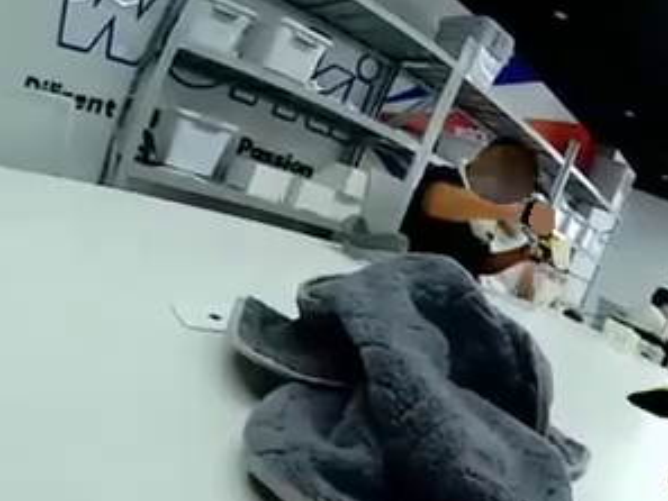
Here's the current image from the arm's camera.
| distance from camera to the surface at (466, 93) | 294 centimetres |
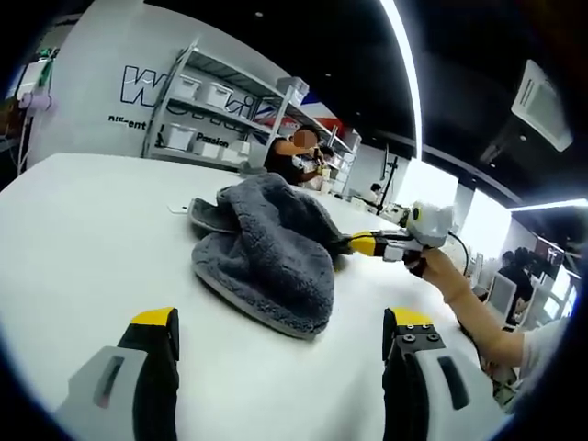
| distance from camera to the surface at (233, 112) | 250 centimetres |
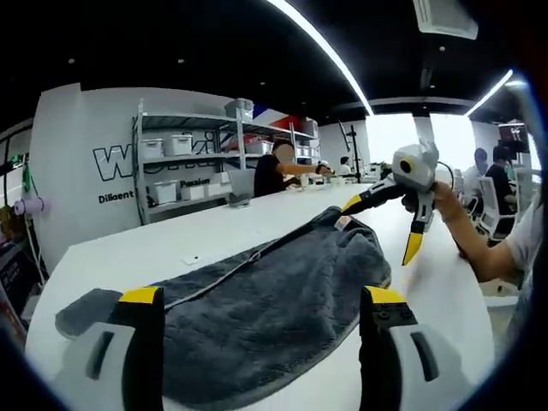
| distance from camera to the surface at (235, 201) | 103 centimetres |
